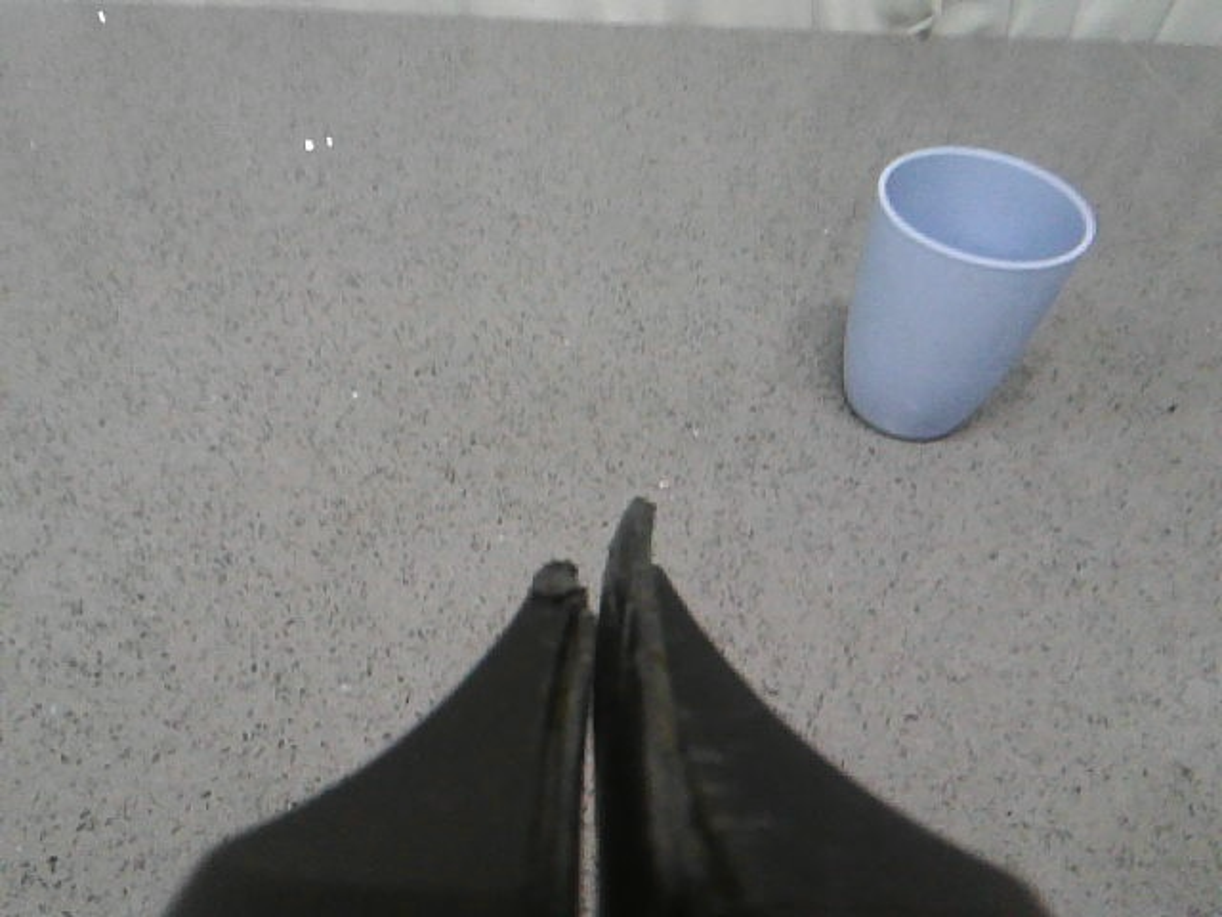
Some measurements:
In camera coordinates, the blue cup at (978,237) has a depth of 395mm.
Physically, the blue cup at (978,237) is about 120mm in length.
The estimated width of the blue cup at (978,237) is 70mm.
